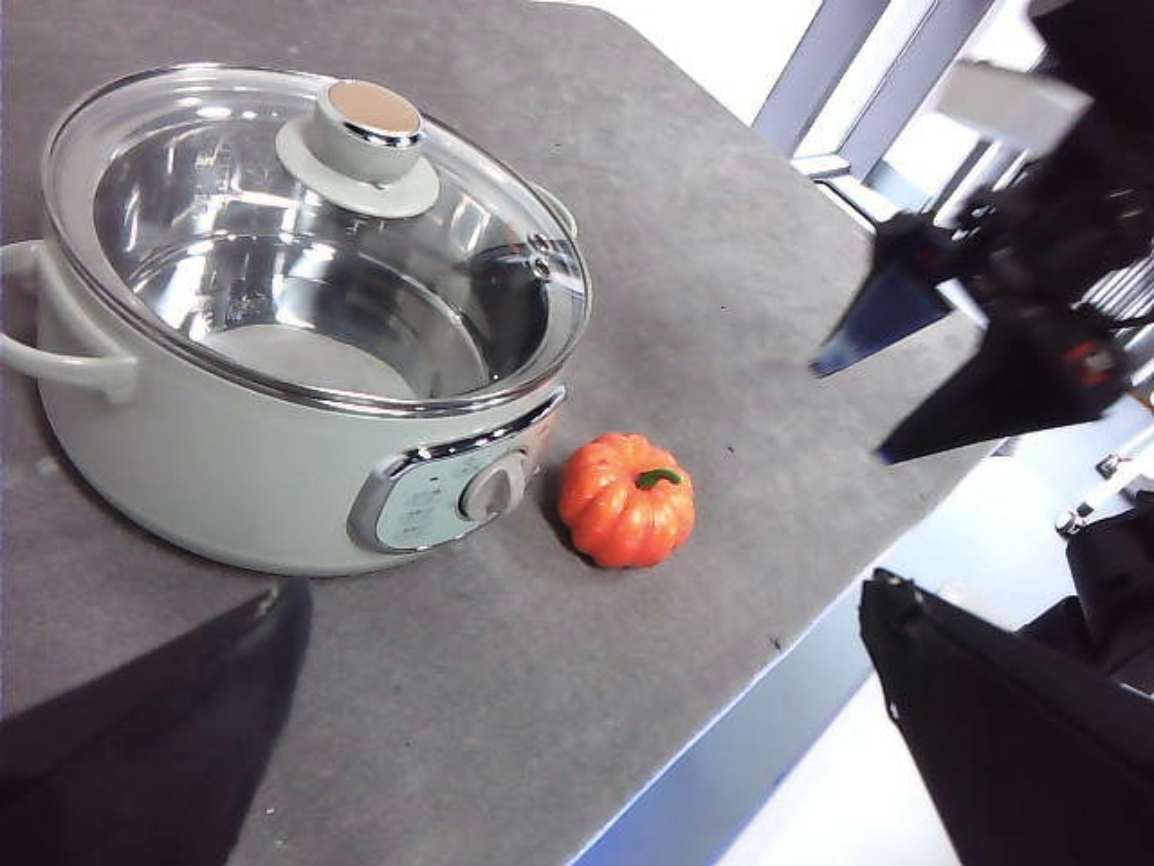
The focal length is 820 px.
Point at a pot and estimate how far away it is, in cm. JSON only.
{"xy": [271, 433], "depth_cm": 31.4}
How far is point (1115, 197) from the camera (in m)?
0.301
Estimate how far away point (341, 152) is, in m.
0.342
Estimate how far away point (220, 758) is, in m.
0.103
